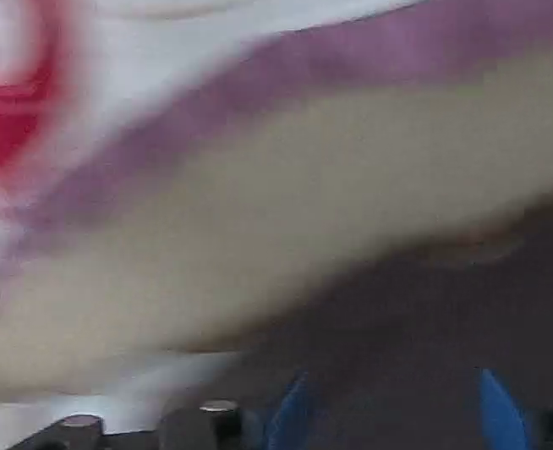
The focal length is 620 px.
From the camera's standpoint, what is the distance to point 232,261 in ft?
1.707

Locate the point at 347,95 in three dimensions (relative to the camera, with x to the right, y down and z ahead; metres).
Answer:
(0.042, -0.080, 0.384)

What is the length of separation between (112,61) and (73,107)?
0.051m

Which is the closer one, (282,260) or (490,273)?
(490,273)

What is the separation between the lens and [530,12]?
29.8 cm

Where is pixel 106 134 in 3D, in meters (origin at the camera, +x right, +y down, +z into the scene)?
(-0.119, -0.062, 0.429)

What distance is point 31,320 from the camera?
65.8cm

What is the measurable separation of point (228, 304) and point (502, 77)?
314mm

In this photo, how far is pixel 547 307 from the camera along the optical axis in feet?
1.175

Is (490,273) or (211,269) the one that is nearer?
(490,273)

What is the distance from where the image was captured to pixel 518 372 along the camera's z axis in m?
0.338

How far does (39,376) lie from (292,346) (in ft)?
1.364

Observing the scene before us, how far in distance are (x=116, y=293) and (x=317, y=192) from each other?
0.806 feet

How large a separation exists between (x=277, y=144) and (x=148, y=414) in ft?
0.971

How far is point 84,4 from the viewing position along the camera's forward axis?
366 mm

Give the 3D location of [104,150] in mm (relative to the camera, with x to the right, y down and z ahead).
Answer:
(-123, -52, 439)

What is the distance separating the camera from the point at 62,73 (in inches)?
15.88

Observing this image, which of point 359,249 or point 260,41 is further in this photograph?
point 359,249

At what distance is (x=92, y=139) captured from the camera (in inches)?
17.08

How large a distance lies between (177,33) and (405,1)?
138mm

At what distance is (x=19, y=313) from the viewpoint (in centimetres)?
65.3
